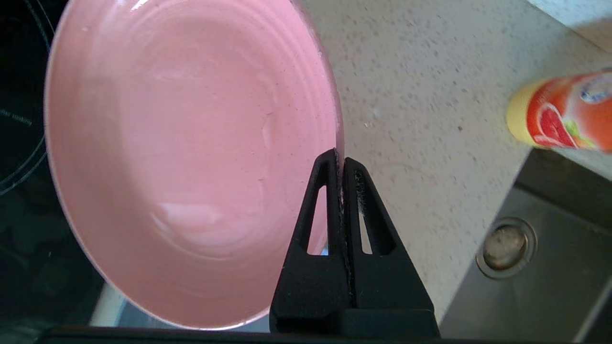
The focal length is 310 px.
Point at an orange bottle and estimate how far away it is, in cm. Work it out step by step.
Pixel: (564, 114)
Edge pixels: (558, 77), (558, 147)
Size in pixels = 147 − 77 = 70 px
True size ≈ 5.2 cm
Distance = focal length × true size ÷ size in pixels = 310 × 5.2 ÷ 70 = 23.0 cm
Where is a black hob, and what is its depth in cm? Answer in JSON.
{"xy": [19, 119], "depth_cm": 20.7}
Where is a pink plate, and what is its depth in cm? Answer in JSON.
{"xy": [186, 162], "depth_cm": 19.1}
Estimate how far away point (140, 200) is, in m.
0.20
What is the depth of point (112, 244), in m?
0.18
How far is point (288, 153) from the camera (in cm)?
16.6
